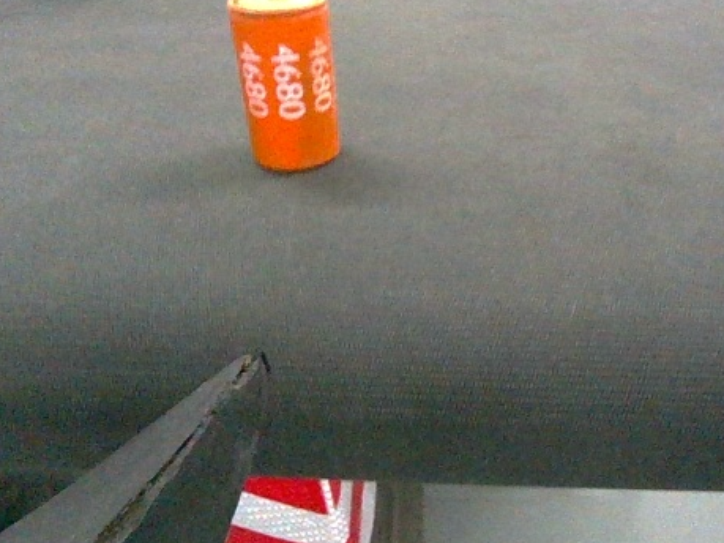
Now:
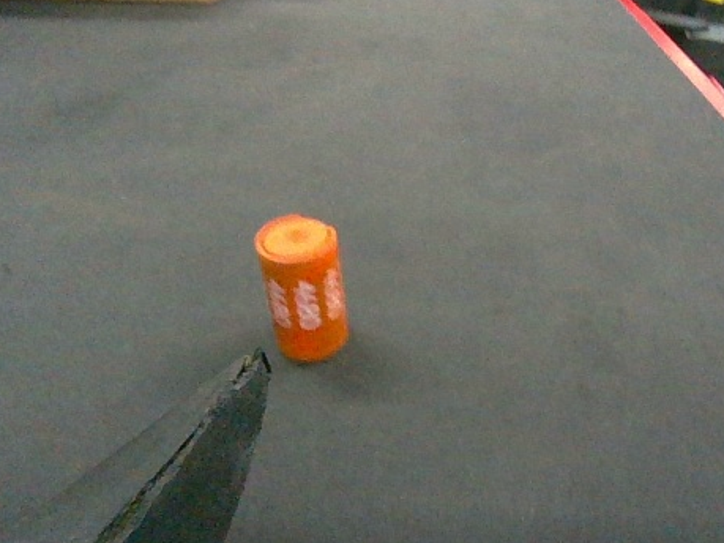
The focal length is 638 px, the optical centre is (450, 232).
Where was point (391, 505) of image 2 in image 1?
[388, 295]
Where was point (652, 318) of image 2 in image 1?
[708, 145]
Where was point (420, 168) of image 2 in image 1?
[430, 41]
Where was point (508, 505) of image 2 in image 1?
[541, 298]
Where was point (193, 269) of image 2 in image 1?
[163, 102]
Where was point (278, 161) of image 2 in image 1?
hidden
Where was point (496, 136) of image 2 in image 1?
[514, 23]
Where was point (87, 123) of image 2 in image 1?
[66, 9]
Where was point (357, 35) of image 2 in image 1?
out of view
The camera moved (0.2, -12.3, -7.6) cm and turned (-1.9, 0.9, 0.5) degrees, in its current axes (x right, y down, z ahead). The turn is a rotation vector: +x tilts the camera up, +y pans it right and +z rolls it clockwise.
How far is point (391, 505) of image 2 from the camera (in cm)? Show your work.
In image 1: (388, 295)
Lens distortion: small
Without the rotation = (388, 295) rotated by (1.9, -0.9, -0.5) degrees = (379, 274)
Disparity in y = 274 - 505 = -231 px
Pixels from centre = 274 - 232 = 42 px
Depth = (focal length * move down - pixels from centre * move ahead) / disparity = (638 * (-12.3) - 42 * (-7.6)) / (-231) = (-7847.4 - (-319.2)) / (-231) = -7528.2 / (-231) = 32.6 cm
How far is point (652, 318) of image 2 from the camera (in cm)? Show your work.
In image 1: (708, 145)
Lens distortion: small
Without the rotation = (708, 145) rotated by (1.9, -0.9, -0.5) degrees = (697, 122)
Disparity in y = 122 - 318 = -196 px
Pixels from centre = 122 - 232 = -110 px
Depth = (focal length * move down - pixels from centre * move ahead) / disparity = (638 * (-12.3) - (-110) * (-7.6)) / (-196) = (-7847.4 - 836) / (-196) = -8683.4 / (-196) = 44.3 cm
